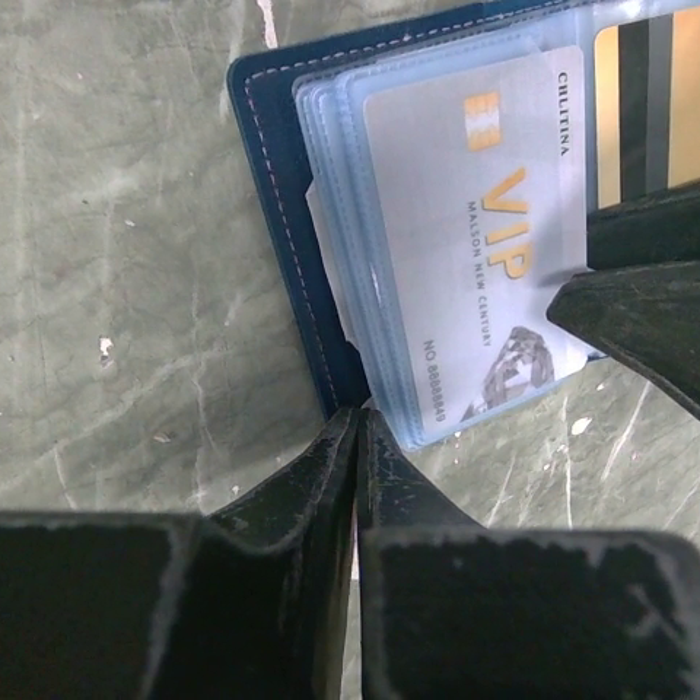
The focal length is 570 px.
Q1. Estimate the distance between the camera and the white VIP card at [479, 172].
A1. 12.8 centimetres

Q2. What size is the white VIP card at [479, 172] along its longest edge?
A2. 8.5 centimetres

